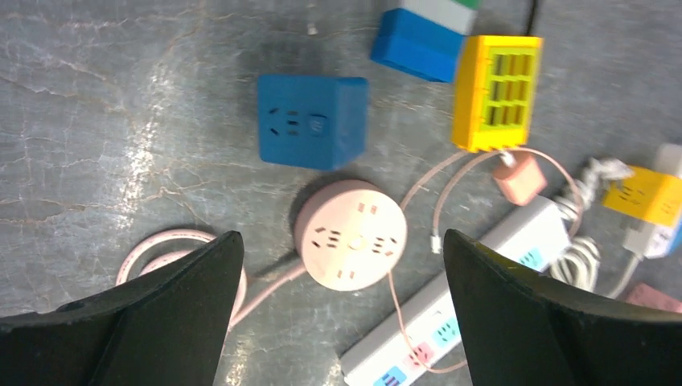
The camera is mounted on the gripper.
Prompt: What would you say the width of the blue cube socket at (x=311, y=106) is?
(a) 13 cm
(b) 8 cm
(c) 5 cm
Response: b

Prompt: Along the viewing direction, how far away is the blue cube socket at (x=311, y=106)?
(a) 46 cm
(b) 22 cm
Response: b

